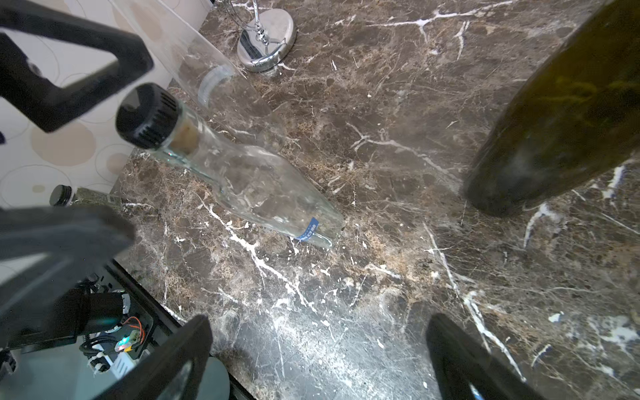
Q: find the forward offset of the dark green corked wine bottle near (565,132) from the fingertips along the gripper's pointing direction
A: 7.4 cm or so.
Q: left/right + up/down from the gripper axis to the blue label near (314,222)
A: The sideways and vertical offset from the gripper's axis to the blue label near (314,222) is 0.7 cm to the left and 4.3 cm down.
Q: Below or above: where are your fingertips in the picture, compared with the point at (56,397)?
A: The fingertips appear above the point at (56,397) in the picture.
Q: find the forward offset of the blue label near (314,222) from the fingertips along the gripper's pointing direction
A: 14.5 cm or so.
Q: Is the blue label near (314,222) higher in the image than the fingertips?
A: Yes.
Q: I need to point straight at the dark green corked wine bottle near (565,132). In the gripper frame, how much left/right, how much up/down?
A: The gripper should go 14.6 cm to the right and 6.1 cm up.
